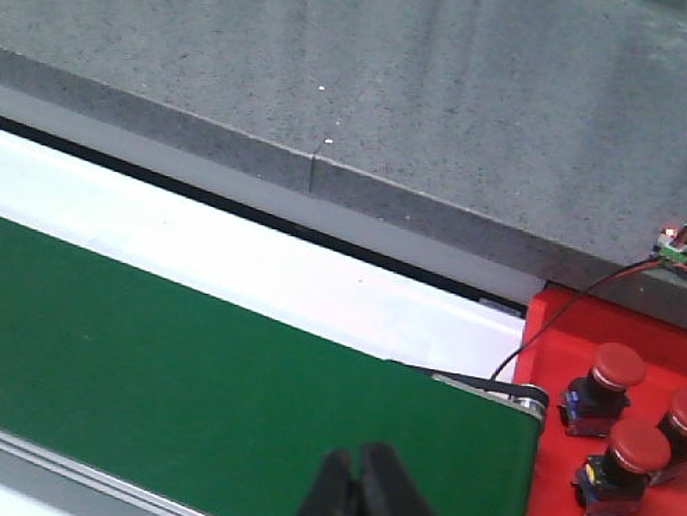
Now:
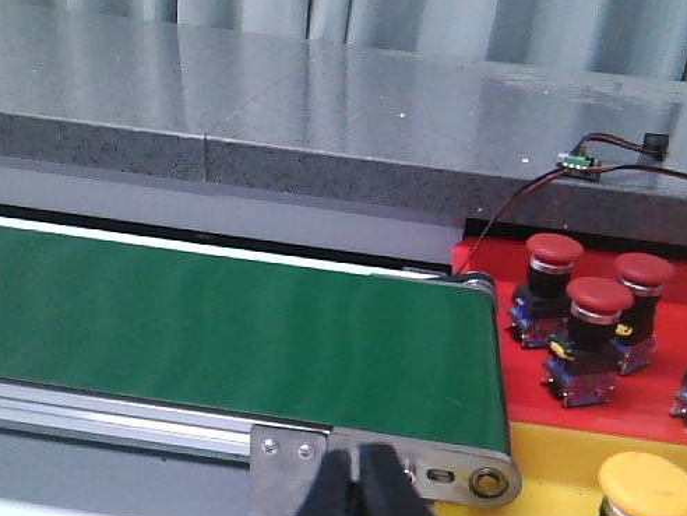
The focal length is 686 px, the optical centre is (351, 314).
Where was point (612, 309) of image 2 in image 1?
[646, 465]
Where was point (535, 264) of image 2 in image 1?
[595, 375]
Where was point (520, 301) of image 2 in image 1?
[574, 395]
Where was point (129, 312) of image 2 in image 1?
[220, 403]
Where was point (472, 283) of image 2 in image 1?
[526, 403]
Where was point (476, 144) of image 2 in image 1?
[582, 192]
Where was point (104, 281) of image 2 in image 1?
[203, 356]
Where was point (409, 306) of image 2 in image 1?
[461, 429]
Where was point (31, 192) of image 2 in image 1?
[148, 159]
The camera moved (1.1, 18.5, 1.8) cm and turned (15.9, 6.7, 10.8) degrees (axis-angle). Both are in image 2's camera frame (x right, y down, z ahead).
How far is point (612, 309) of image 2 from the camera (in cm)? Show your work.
In image 1: (646, 465)
Lens distortion: small
With the camera's turn undone = (646, 465) rotated by (-15.9, -6.7, -10.8) degrees = (620, 613)
Shift in y = 613 - 309 = 304 px
Pixels from centre = 613 - 314 = 299 px
Depth = (focal length · move down - pixels from centre · move ahead) / shift = (686 · 18.5 - 299 · 1.8) / 304 = (12691 - 538.2) / 304 = 12152.8 / 304 = 40.0 cm
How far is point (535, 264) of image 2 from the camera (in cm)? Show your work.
In image 1: (595, 375)
Lens distortion: small
With the camera's turn undone = (595, 375) rotated by (-15.9, -6.7, -10.8) degrees = (544, 528)
Shift in y = 528 - 264 = 264 px
Pixels from centre = 528 - 314 = 214 px
Depth = (focal length · move down - pixels from centre · move ahead) / shift = (686 · 18.5 - 214 · 1.8) / 264 = (12691 - 385.2) / 264 = 12305.8 / 264 = 46.6 cm
